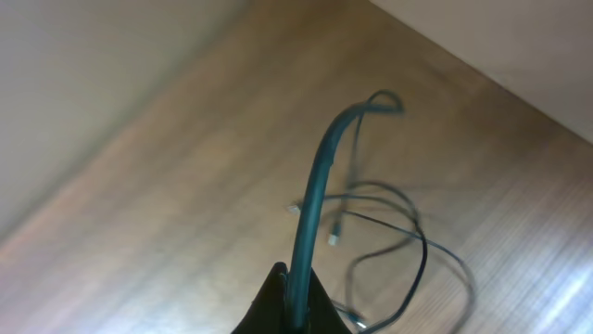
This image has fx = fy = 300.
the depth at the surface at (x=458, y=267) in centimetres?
37.7 centimeters
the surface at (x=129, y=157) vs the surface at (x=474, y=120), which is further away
The surface at (x=129, y=157)
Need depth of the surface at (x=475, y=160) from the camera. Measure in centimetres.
40.7 centimeters
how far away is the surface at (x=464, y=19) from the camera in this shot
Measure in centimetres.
38.8 centimeters
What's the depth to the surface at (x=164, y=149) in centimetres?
49.0 centimeters
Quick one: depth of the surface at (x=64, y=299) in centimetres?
45.0 centimeters
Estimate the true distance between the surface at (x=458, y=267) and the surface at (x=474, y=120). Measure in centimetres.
20.4 centimeters
